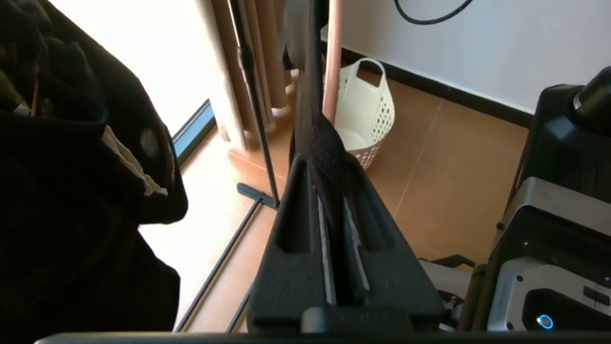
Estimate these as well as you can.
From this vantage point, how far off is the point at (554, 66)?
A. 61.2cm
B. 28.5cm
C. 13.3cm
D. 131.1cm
D

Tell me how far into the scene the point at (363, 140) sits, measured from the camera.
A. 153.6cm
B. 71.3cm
A

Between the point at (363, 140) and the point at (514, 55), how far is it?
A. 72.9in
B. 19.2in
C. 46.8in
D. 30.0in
D

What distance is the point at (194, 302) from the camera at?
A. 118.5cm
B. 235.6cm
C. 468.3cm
A

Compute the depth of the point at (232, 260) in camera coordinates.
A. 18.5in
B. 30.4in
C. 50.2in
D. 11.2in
C

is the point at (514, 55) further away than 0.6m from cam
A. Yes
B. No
A

